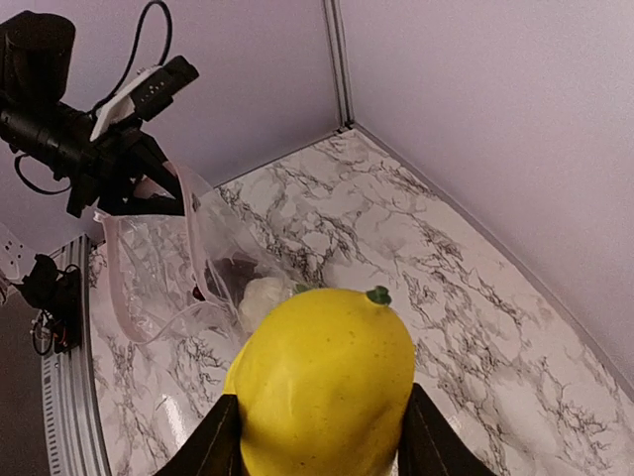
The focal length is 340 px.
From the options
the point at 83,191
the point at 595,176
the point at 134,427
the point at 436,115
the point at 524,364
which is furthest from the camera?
the point at 436,115

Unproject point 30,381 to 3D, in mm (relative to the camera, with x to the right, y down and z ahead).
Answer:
(-549, 287, 472)

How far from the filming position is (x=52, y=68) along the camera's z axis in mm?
180

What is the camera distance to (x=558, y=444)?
0.297 meters

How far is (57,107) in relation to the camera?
0.222m

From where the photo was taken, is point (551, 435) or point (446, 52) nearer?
point (551, 435)

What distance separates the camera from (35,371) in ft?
1.595

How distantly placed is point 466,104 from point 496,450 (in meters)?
0.495

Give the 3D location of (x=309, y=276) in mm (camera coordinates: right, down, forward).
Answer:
(1, 65, 543)

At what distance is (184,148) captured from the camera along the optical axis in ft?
2.396

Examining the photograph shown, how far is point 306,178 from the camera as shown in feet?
2.303

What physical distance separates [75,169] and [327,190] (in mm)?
491

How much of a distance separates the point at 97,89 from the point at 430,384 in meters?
0.773

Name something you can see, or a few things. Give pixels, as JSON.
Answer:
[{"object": "bag", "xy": [158, 268]}]

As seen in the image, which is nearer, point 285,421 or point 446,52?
point 285,421

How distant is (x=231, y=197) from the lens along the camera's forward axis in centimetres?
70.7

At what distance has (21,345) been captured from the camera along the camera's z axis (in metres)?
0.530

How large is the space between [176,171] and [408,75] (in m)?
0.482
